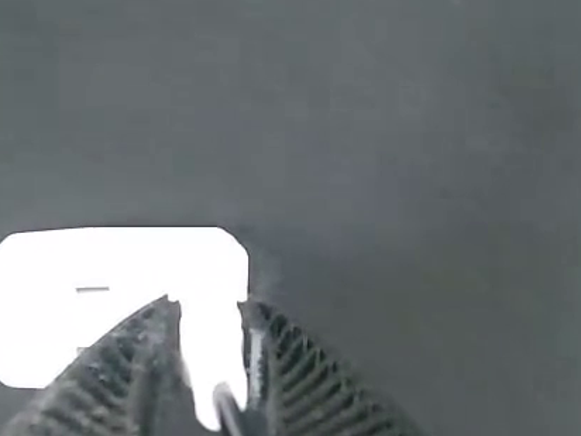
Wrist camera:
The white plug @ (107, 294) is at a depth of 130 millimeters.
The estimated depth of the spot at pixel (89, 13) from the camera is 128 millimeters.
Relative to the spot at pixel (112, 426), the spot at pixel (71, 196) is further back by 39 millimeters.
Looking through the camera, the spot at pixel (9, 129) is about 126 millimeters away.
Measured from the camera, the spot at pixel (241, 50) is 138 millimeters away.
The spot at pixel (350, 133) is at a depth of 148 millimeters.
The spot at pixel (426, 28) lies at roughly 151 millimeters from the camera.
